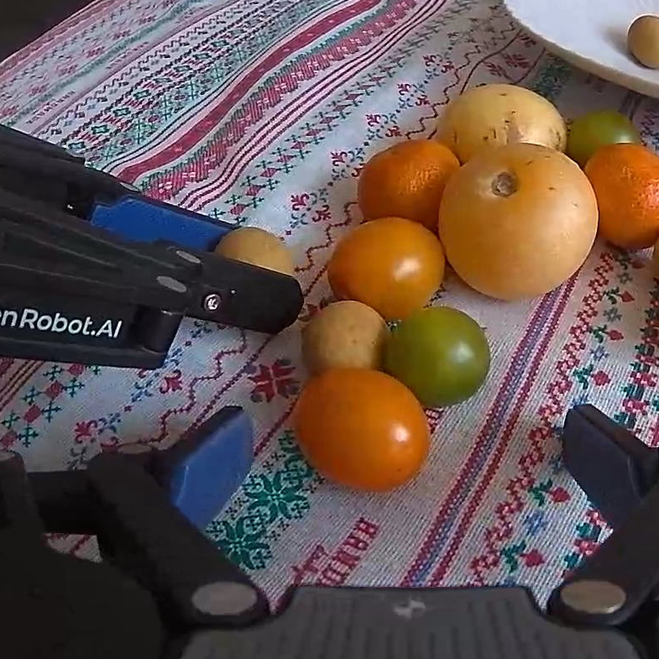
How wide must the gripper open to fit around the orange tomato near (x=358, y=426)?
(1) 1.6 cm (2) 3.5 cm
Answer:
(2)
